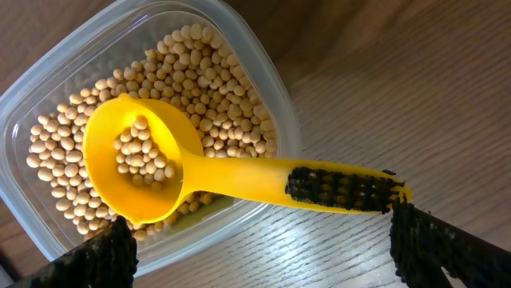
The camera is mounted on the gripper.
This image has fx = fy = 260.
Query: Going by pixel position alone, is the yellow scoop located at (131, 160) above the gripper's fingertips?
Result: Yes.
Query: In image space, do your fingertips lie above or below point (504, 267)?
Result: Above.
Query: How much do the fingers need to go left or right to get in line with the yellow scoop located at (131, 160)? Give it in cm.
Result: 7 centimeters to the left.
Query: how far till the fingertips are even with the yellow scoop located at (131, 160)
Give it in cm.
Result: 7 centimeters.
